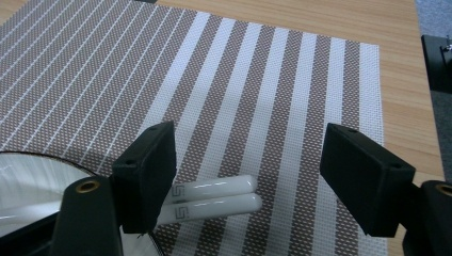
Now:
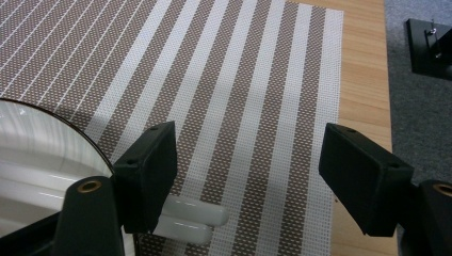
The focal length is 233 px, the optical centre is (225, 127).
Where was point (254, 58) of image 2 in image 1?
[290, 94]
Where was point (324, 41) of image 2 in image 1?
[361, 76]
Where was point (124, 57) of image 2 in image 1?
[156, 91]
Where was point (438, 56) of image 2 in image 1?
out of view
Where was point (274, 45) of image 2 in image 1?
[310, 80]
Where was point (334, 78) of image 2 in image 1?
[374, 118]
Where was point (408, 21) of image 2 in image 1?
[423, 37]
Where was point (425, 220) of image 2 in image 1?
on the gripper
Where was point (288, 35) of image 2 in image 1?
[324, 70]
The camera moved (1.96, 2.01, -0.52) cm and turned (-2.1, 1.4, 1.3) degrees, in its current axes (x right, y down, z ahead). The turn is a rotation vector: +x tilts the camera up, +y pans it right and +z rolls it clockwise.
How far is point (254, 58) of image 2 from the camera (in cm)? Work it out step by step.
Match in image 1: (290, 94)
Lens distortion: small
Corrected for the turn = (290, 94) rotated by (2.1, -1.4, -1.3) degrees = (283, 84)
Disparity in x = 283 - 254 = 29 px
Pixels from centre = 283 - 225 = 58 px
Depth = (focal length × move right - pixels from centre × move ahead) / disparity = (233 × 1.96 - 58 × (-0.52)) / 29 = (456.68 - (-30.16)) / 29 = 486.84 / 29 = 16.8 cm
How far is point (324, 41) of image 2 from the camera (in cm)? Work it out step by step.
Match in image 1: (361, 76)
Lens distortion: small
Corrected for the turn = (361, 76) rotated by (2.1, -1.4, -1.3) degrees = (353, 65)
Disparity in x = 353 - 324 = 29 px
Pixels from centre = 353 - 225 = 128 px
Depth = (focal length × move right - pixels from centre × move ahead) / disparity = (233 × 1.96 - 128 × (-0.52)) / 29 = (456.68 - (-66.56)) / 29 = 523.24 / 29 = 18.0 cm
